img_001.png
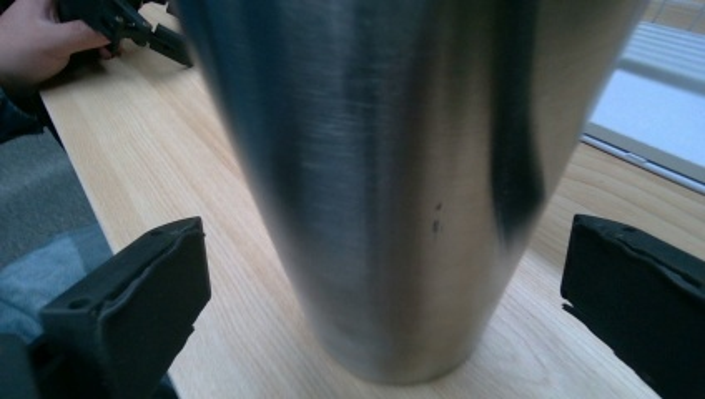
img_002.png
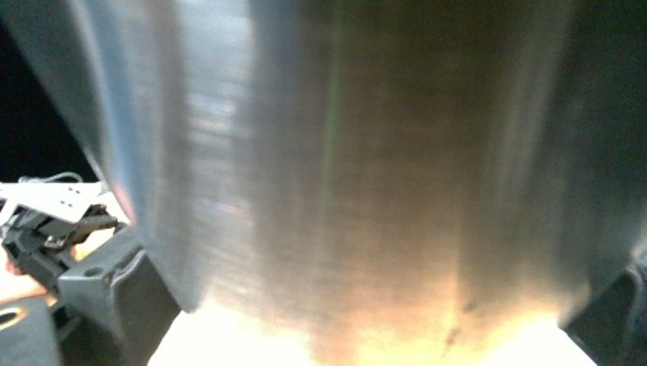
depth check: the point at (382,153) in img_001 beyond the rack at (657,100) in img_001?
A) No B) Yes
A
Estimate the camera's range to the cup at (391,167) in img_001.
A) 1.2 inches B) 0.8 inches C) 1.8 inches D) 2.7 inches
D
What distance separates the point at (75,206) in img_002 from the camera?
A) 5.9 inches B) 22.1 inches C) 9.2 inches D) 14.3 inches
D
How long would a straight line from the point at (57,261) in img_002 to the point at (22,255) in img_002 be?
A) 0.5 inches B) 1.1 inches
B
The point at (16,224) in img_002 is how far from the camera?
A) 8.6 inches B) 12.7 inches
B
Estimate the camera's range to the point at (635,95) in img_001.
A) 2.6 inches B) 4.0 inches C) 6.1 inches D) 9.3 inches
D
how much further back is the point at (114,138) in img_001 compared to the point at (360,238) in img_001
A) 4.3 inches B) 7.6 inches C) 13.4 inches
B
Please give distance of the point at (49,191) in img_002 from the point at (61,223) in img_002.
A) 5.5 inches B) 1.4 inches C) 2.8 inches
B
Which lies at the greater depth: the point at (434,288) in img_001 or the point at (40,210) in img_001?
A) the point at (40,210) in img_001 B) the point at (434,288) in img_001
A
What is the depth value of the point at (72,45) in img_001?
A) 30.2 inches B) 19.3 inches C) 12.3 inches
C
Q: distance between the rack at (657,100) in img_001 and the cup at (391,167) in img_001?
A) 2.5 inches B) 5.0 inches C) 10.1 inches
C
